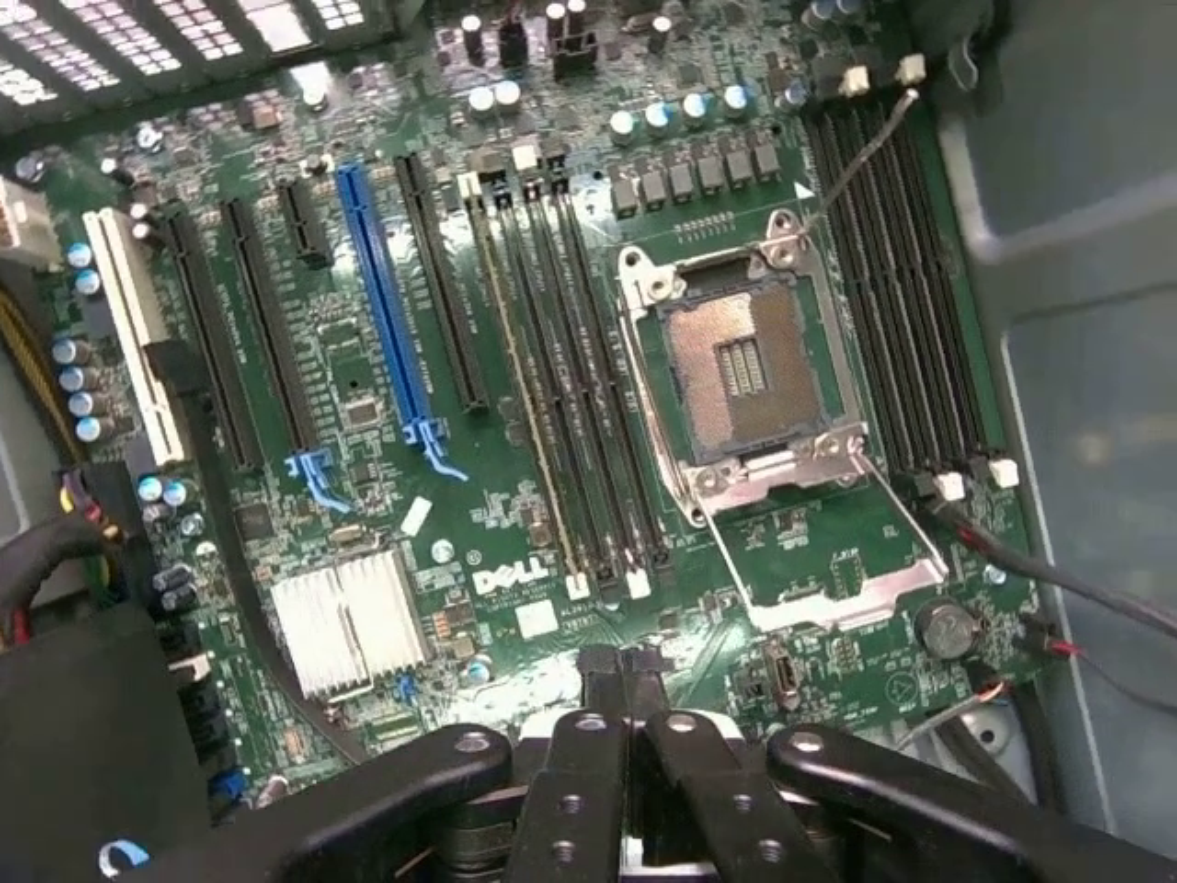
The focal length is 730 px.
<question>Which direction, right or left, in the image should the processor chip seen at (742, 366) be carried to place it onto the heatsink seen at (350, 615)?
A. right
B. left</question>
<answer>B.</answer>
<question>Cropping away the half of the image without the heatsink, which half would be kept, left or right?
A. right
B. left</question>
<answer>B.</answer>
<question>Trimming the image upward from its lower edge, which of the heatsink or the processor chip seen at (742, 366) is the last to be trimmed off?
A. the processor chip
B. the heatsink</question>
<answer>A.</answer>
